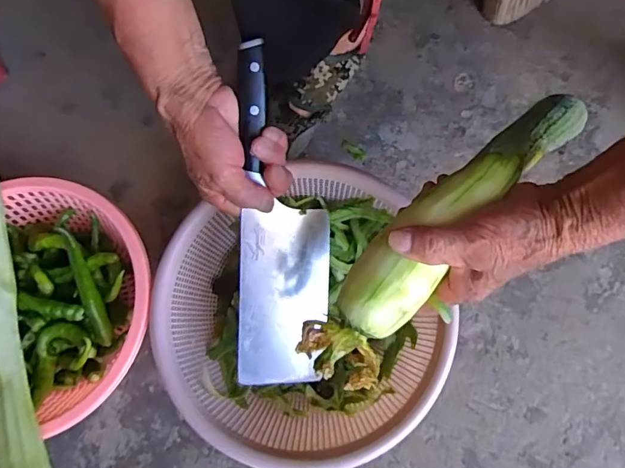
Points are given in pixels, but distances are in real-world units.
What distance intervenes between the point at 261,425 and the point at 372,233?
0.22 m

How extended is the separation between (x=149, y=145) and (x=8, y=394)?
0.30 metres

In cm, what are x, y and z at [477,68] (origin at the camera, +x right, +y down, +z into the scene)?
(20.6, -20.9, 58.3)

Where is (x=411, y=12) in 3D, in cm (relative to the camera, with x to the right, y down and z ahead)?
(13.0, -29.5, 60.9)

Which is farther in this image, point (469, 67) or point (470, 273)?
point (469, 67)

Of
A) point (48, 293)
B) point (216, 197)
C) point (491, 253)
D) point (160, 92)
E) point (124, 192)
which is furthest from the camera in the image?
point (124, 192)

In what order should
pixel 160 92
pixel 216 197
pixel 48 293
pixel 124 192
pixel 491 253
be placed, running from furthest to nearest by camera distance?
pixel 124 192
pixel 48 293
pixel 216 197
pixel 160 92
pixel 491 253

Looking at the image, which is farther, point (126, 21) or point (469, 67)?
point (469, 67)

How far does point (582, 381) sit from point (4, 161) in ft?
2.29

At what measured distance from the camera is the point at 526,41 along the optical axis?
1.934 feet

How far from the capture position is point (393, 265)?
12.58 inches

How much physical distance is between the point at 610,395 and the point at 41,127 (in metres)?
0.71

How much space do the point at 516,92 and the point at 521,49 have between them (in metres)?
0.06

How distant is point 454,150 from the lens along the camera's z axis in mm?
562

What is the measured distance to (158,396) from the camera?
51.9 centimetres

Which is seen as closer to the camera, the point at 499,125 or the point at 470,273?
the point at 470,273

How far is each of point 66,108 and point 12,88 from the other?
0.273ft

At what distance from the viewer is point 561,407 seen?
50.4cm

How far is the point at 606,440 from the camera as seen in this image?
0.50 meters

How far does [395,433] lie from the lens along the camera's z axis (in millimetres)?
416

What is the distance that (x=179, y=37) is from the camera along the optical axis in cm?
34.2

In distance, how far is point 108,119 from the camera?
0.58 meters

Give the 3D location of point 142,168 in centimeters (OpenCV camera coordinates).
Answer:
(-20.5, -8.1, 57.0)
